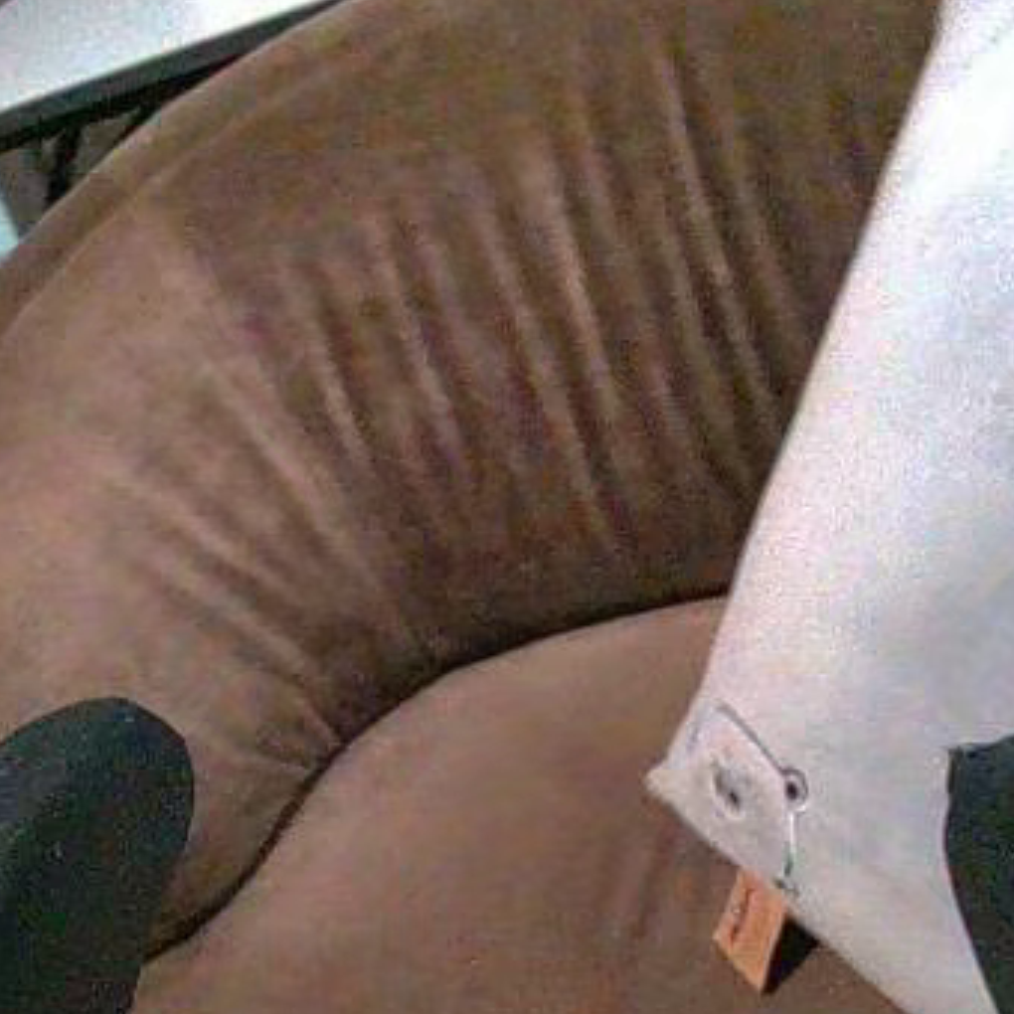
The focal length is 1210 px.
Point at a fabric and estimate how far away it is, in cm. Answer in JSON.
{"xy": [398, 374], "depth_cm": 69.5}
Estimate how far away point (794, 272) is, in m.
0.645
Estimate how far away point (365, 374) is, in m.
0.695
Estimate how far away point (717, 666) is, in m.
0.522
